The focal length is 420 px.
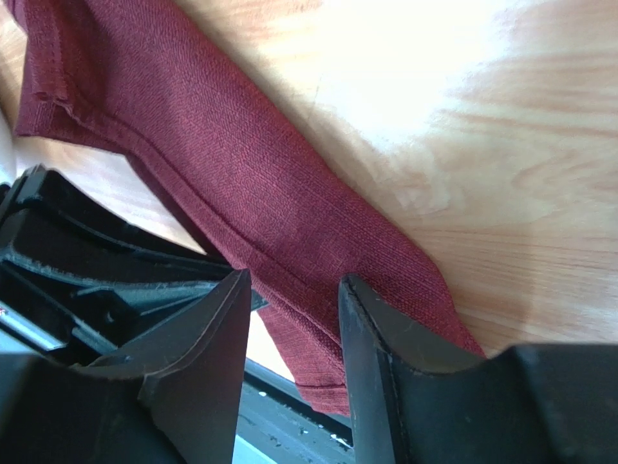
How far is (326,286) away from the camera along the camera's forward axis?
16.7 cm

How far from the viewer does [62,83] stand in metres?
0.180

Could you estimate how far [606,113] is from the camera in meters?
0.099

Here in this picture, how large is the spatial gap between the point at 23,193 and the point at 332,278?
133 millimetres

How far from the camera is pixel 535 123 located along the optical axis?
0.110 m

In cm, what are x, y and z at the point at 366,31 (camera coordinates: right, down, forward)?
(1.7, -5.9, 12.3)

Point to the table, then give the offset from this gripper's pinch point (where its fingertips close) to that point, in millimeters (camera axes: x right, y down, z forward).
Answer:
(565, 193), offset (76, -27, -35)

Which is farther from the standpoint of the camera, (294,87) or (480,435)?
(294,87)

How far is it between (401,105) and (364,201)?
0.040 meters

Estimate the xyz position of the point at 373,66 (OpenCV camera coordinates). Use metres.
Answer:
(0.020, -0.051, 0.128)

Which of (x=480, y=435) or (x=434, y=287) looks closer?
(x=480, y=435)

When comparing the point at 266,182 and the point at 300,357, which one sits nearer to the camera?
the point at 266,182

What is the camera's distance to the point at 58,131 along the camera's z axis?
0.190 m

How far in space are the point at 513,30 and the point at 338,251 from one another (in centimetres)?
9.0

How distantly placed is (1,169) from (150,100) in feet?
0.773

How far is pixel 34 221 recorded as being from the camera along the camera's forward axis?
158 mm

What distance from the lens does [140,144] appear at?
19.0 cm

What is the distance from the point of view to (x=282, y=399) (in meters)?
0.329
